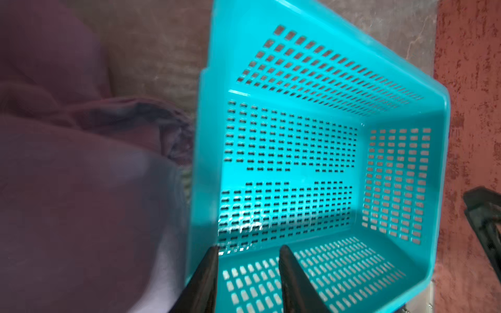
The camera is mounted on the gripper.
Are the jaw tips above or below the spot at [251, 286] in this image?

Above.

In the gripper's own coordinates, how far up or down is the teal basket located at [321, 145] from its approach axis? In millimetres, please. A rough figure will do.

26 mm down.

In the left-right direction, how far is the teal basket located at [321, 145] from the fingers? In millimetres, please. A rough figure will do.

116 mm to the right.

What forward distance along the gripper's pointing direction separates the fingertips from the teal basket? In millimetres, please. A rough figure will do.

196 mm.

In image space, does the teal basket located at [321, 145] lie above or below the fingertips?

Above.

